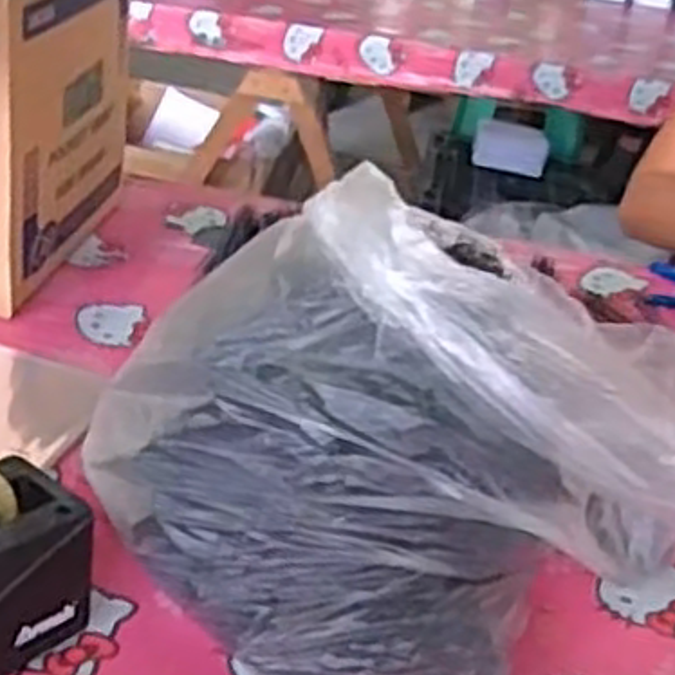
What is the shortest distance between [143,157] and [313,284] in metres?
1.877

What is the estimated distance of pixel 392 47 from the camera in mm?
2253

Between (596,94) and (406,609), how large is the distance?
1.752 metres

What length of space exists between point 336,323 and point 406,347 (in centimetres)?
4.4

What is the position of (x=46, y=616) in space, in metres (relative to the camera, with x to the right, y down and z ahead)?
(-0.169, 0.161, 0.694)

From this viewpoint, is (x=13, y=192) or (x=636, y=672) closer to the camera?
(x=636, y=672)

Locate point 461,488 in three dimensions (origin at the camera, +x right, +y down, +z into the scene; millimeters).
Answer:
(73, 89, 705)

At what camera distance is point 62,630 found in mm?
711

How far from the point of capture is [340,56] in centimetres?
231.4

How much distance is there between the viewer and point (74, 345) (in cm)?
106.8

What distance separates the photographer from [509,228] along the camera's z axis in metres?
2.694

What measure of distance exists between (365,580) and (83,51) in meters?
0.643

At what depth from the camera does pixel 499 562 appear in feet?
2.408

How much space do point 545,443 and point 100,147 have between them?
0.672 metres

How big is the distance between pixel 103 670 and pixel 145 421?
14.8 centimetres

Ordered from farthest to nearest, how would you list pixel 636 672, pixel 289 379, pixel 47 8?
1. pixel 47 8
2. pixel 636 672
3. pixel 289 379

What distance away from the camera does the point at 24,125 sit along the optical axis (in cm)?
100.7

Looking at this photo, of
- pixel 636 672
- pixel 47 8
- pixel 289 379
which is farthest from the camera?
pixel 47 8

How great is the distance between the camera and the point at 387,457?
69.3 centimetres

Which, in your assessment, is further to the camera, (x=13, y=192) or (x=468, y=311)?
(x=13, y=192)

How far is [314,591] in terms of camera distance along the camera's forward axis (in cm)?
68.8

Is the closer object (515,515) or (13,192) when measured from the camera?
(515,515)

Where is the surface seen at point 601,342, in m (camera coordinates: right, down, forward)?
(0.205, 0.003, 0.920)
